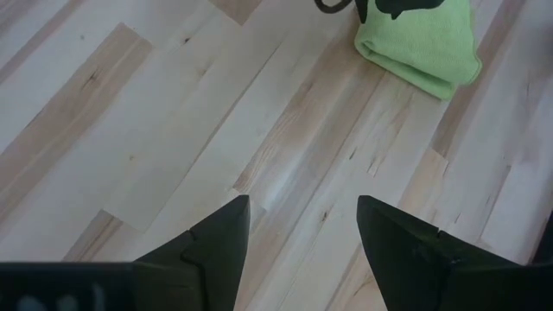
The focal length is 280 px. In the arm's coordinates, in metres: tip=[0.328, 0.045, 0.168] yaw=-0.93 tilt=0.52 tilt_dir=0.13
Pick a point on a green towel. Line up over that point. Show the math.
Green towel: pixel (421, 44)
Going straight down, the gripper lands at: (239, 190)
Error right in the image ≈ 0.211 m
Error up in the image ≈ 0.176 m
Image right, in the arm's axes = (cos(yaw), sin(yaw)) = (cos(-0.93), sin(-0.93)) = (0.598, -0.802)
Image up, in the arm's axes = (-sin(yaw), cos(yaw)) = (0.802, 0.598)
Move = error right × image right + error up × image up = 0.211 × (0.598, -0.802) + 0.176 × (0.802, 0.598) = (0.267, -0.064) m
Target = tip + move = (0.328, 0.045) + (0.267, -0.064) = (0.595, -0.019) m
Length of the move = √(0.267² + (-0.064)²) = 0.275 m
Lined up before the move (within 0.02 m)? 0.275 ≥ 0.02, so no
